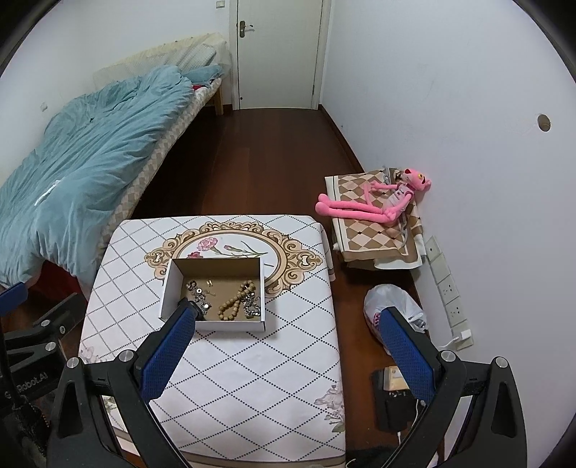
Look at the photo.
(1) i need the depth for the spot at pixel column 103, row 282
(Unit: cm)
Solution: The depth is 40.2 centimetres.
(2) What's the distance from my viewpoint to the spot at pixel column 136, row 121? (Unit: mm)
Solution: That's 663 millimetres.
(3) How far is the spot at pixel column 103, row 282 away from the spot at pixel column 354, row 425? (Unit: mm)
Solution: Approximately 924 millimetres.
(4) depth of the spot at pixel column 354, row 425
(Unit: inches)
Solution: Estimated at 23.1 inches.
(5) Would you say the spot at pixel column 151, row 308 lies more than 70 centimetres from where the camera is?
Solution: no
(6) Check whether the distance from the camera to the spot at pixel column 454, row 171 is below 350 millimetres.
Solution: no
